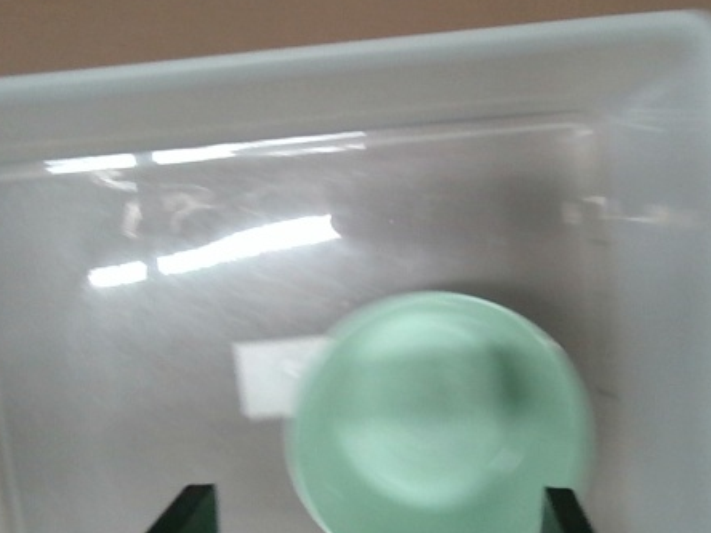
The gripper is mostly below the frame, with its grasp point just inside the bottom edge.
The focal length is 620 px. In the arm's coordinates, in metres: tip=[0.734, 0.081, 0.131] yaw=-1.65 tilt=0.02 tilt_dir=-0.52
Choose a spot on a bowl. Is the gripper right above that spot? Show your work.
Bowl: at (441, 434)
Spot straight below the gripper: (395, 407)
Gap right in the picture ≈ 0.022 m
Gap up in the picture ≈ -0.014 m
Picture right, in the arm's axes = (cos(yaw), sin(yaw)) = (cos(-1.65), sin(-1.65)) = (-0.079, -0.997)
Picture up, in the arm's axes = (-sin(yaw), cos(yaw)) = (0.997, -0.079)
Move = gap right × picture right + gap up × picture up = 0.022 × (-0.079, -0.997) + (-0.014) × (0.997, -0.079) = (-0.016, -0.021) m
New position = tip + move = (0.734, 0.081) + (-0.016, -0.021) = (0.718, 0.060) m
Distance to move = √((-0.016)² + (-0.021)²) = 0.026 m
Lined up (within 0.02 m)? 0.026 ≥ 0.02, so no
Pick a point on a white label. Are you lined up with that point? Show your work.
White label: at (263, 380)
Spot straight below the gripper: (395, 407)
Gap right in the picture ≈ -0.061 m
Gap up in the picture ≈ 0.015 m
Picture right, in the arm's axes = (cos(yaw), sin(yaw)) = (cos(-1.65), sin(-1.65)) = (-0.079, -0.997)
Picture up, in the arm's axes = (-sin(yaw), cos(yaw)) = (0.997, -0.079)
Move = gap right × picture right + gap up × picture up = -0.061 × (-0.079, -0.997) + 0.015 × (0.997, -0.079) = (0.020, 0.060) m
New position = tip + move = (0.734, 0.081) + (0.020, 0.060) = (0.754, 0.141) m
Distance to move = √(0.020² + 0.060²) = 0.063 m
Lined up (within 0.02 m)? 0.063 ≥ 0.02, so no
